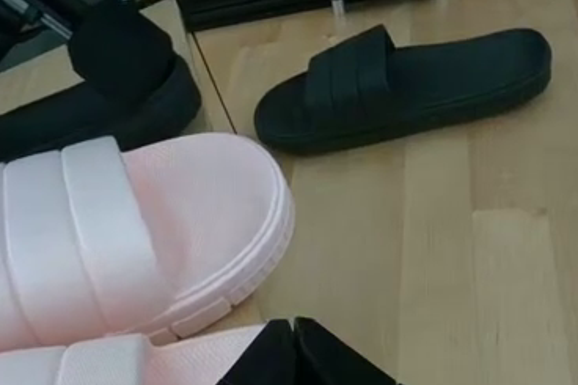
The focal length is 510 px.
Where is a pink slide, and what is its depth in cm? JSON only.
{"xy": [96, 242], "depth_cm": 17.0}
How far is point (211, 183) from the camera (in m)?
0.207
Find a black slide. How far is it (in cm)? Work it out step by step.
Position in the image: (376, 93)
Edge pixels: (257, 112), (549, 44)
Span in the image = √((549 − 257)² + (112 − 44)²) = 300 px
Actual span ≈ 23.5 cm
Depth = focal length × actual span ÷ span in the image = 510 × 23.5 ÷ 300 = 40.0 cm
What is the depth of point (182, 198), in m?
0.210
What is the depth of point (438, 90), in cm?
40.1
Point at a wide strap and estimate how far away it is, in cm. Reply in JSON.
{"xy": [44, 272], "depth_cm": 16.8}
